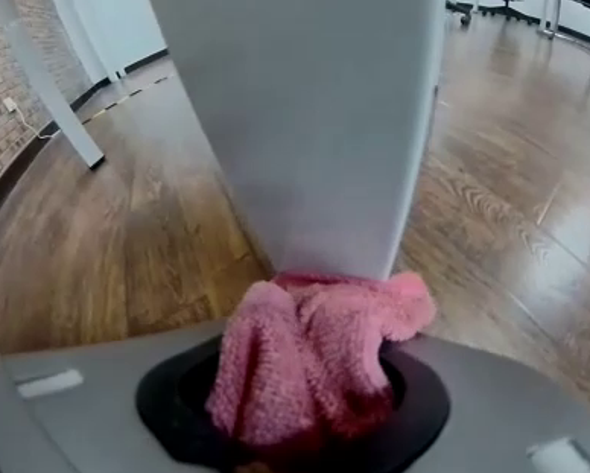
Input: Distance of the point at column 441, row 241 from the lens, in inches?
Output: ~9.2 in
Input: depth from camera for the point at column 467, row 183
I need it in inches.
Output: ~10.7 in
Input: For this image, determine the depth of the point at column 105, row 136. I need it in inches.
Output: ~27.2 in
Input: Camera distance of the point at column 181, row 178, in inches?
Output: ~15.5 in
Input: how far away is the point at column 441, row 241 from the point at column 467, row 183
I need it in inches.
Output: ~4.6 in
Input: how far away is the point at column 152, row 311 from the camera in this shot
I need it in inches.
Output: ~9.9 in
